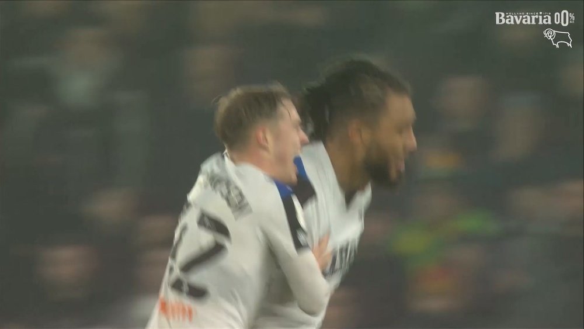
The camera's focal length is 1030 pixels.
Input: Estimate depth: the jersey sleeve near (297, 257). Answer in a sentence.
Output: Seen from the camera, the jersey sleeve near (297, 257) lies at a depth of 7.9 feet.
